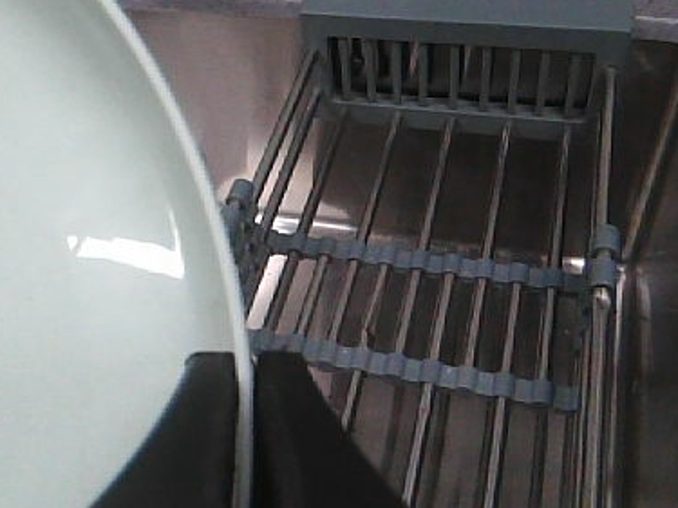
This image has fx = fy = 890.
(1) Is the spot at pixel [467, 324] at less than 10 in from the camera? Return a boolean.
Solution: False
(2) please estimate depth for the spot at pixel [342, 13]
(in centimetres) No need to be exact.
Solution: 55 cm
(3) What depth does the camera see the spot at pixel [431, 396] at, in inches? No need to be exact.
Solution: 18 in
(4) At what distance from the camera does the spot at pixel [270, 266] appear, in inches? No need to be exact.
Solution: 21 in
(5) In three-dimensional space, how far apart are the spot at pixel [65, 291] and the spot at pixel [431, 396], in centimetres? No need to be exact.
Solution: 34 cm
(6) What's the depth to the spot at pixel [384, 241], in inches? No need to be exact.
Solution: 22 in
